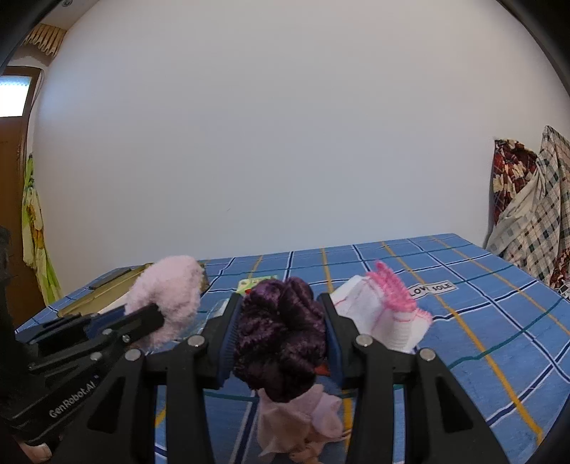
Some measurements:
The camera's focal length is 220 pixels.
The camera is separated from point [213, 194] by 48.8cm.
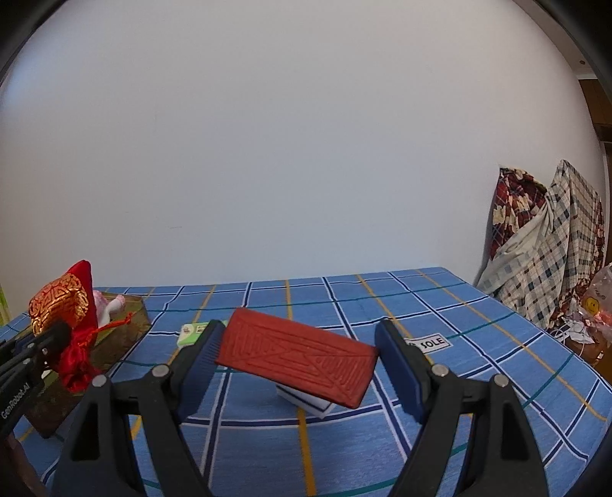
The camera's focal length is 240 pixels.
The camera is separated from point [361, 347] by 9.8cm.
